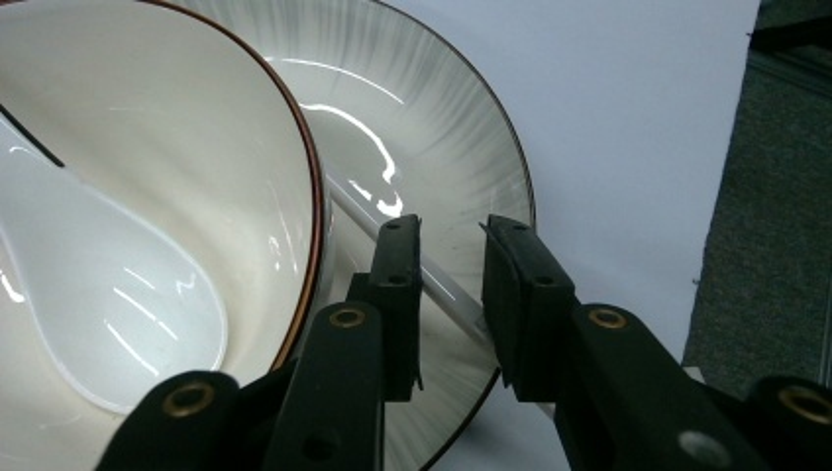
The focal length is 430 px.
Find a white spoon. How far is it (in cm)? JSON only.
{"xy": [108, 305], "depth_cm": 11.3}
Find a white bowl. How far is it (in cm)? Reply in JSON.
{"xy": [197, 148], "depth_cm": 12.8}
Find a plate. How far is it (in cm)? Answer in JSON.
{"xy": [440, 128], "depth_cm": 14.9}
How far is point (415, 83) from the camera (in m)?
0.151
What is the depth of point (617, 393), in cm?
5.5
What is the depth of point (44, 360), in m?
0.112
